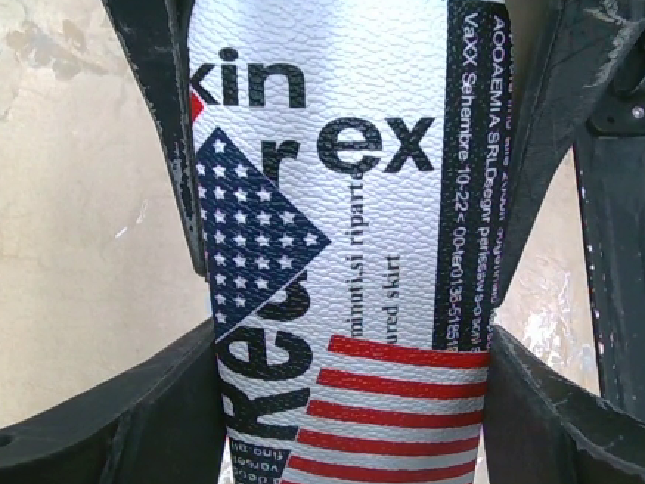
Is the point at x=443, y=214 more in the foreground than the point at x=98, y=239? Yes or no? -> yes
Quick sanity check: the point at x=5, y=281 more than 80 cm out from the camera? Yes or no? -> no
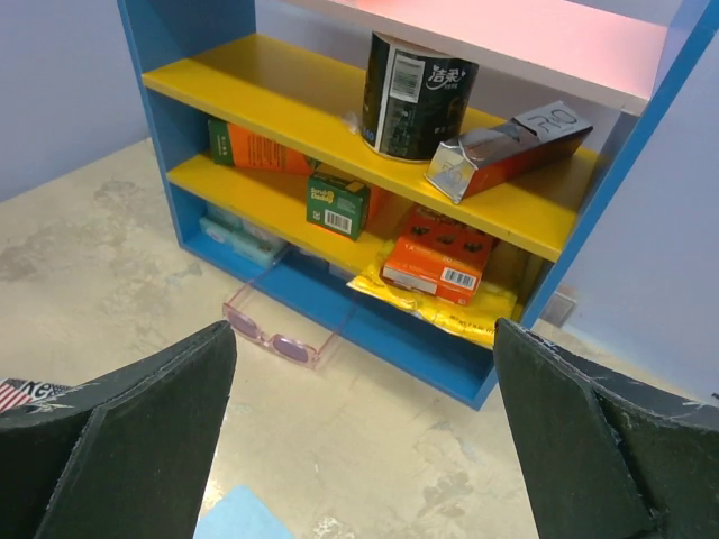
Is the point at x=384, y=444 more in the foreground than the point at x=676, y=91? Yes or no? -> no
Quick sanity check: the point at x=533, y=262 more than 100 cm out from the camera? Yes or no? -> no
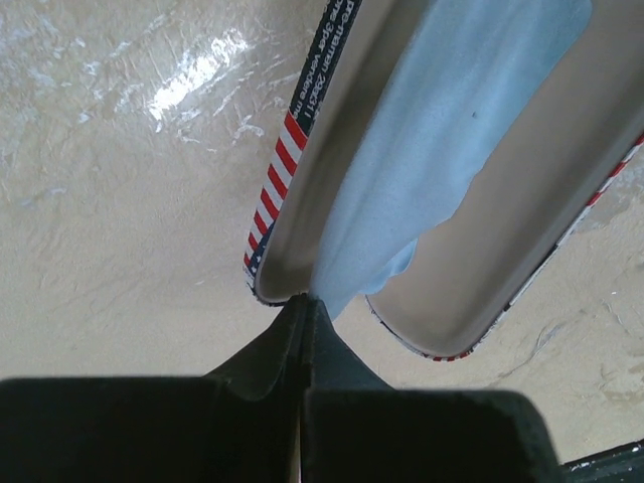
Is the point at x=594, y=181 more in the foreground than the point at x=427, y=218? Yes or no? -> yes
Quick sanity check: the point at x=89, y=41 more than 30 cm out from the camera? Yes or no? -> no
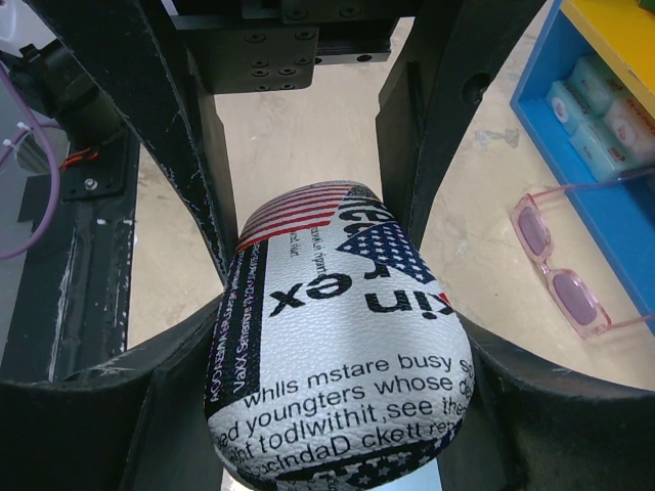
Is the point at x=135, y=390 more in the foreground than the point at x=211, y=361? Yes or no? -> yes
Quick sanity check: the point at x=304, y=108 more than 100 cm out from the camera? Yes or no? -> no
